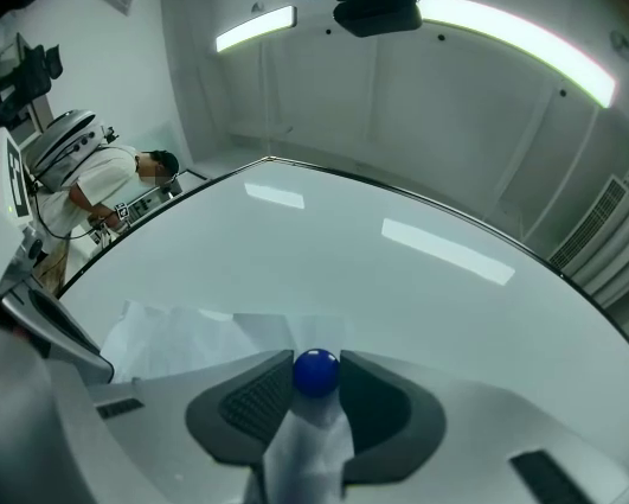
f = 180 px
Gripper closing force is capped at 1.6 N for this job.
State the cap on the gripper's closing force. 1.6 N
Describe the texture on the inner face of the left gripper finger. It has a fine, grid-like pattern of small raised bumps.
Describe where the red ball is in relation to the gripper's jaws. The ball between the gripper's jaws is blue, not red.
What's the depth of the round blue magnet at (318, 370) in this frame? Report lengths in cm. 9.2 centimeters
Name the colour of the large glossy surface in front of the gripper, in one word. White
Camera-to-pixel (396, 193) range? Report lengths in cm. 24.8 centimeters
